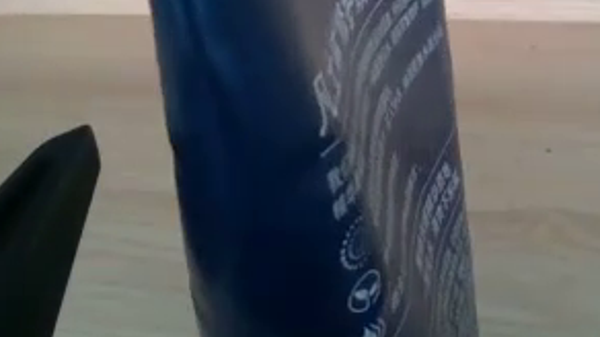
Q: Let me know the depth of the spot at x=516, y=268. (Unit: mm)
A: 255
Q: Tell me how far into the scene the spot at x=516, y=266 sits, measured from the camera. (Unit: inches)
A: 10.1
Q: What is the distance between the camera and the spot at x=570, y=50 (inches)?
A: 15.3
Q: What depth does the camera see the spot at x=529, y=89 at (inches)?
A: 14.2
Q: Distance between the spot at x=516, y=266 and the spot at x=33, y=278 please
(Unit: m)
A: 0.205
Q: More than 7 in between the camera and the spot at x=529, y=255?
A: Yes
